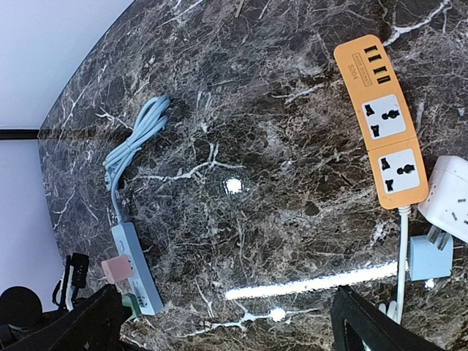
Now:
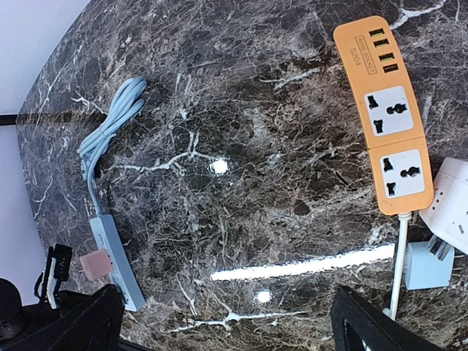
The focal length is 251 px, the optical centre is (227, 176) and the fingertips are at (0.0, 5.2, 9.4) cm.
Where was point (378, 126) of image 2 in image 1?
[375, 131]
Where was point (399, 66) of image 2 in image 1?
[391, 78]
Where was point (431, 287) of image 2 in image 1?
[434, 277]
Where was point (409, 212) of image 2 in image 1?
[407, 206]
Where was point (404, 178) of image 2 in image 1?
[401, 175]
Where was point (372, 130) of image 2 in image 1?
[370, 134]
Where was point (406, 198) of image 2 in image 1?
[403, 193]
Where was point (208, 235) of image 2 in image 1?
[227, 237]
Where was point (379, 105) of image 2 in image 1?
[375, 112]
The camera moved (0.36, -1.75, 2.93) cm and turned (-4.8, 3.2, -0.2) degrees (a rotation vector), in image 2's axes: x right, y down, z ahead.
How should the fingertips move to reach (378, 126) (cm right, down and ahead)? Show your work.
In image 1: (375, 131)
Lens distortion: significant, but it mostly cancels in the depth
With the camera's turn undone = (375, 131) rotated by (4.8, -3.2, 0.2) degrees = (359, 111)
Disparity in x = 359 - 378 = -19 px
Pixels from centre = 359 - 227 = 132 px
Depth = (focal length × move right - pixels from centre × move ahead) / disparity = (251 × 0.36 - 132 × 2.93) / (-19) = (90.36 - 386.76) / (-19) = -296.4 / (-19) = 15.6 cm
Right of the camera ≈ 10.9 cm
Down from the camera ≈ -3.5 cm
From the fingertips = (right, down, depth) - fingertips = (10.9, -3.5, 15.6) - (0.0, 5.2, 9.4) = (10.9, -8.7, 6.2) cm
Would the fingertips close on that exact spot? no
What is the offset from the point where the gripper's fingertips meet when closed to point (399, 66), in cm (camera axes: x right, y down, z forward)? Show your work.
In image 1: (391, 78)
Lens distortion: too large to triangulate
Depth by eye ≈ 14.8 cm
Right of the camera ≈ 13.2 cm
Down from the camera ≈ -8.4 cm
From the fingertips = (right, down, depth) - fingertips = (13.2, -8.4, 14.8) - (0.0, 5.2, 9.4) = (13.2, -13.6, 5.4) cm
Would the fingertips close on that exact spot? no
